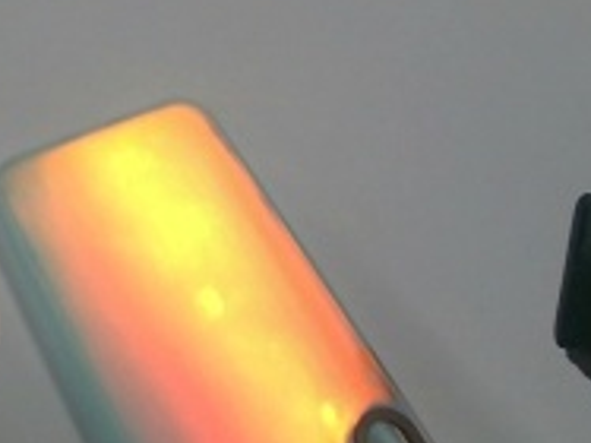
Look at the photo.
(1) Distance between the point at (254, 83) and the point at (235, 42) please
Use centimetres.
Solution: Straight line: 2.0 centimetres.
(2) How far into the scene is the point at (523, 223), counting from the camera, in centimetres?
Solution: It's about 24.7 centimetres away.
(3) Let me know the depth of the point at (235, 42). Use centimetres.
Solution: Looks like 24.9 centimetres.
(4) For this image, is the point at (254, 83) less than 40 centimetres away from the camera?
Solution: Yes
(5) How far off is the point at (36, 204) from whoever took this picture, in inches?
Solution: About 7.6 inches from the camera.
